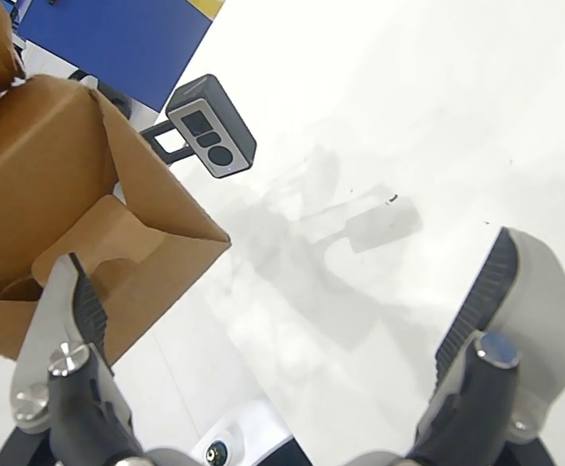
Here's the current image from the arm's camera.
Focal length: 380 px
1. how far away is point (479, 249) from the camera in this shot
27.5 centimetres from the camera.
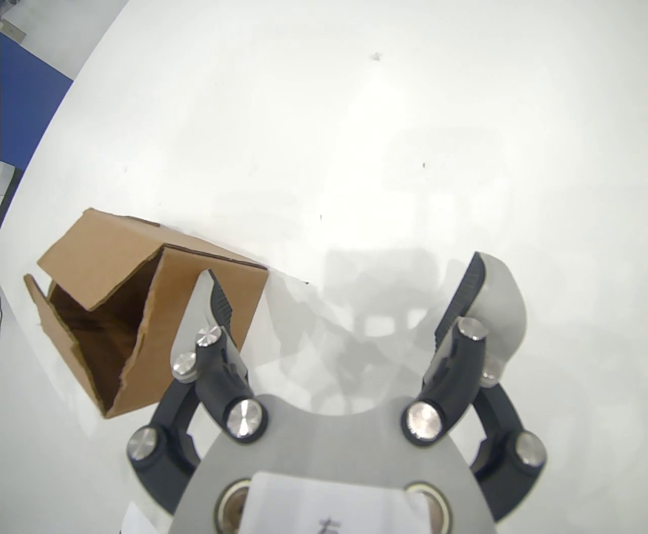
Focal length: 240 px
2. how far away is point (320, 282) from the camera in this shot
16.4 centimetres from the camera.
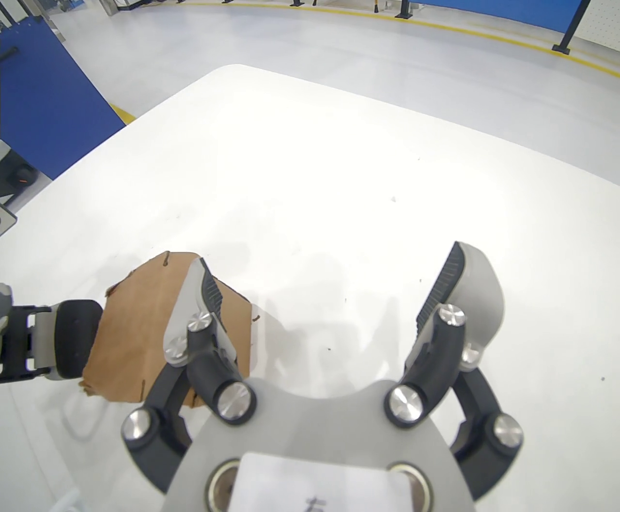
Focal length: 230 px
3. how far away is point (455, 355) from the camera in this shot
6.4 centimetres from the camera.
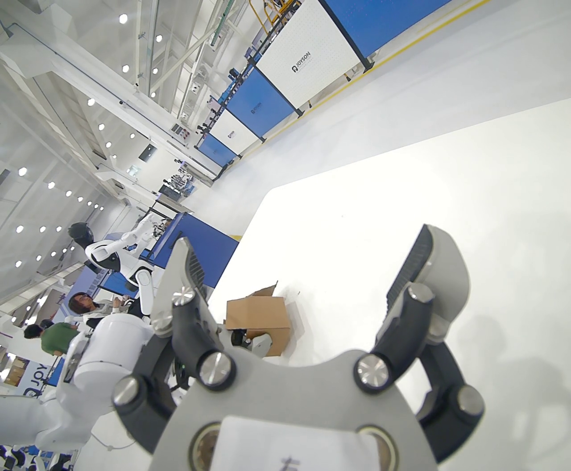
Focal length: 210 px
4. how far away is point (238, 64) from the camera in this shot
513.9 centimetres from the camera.
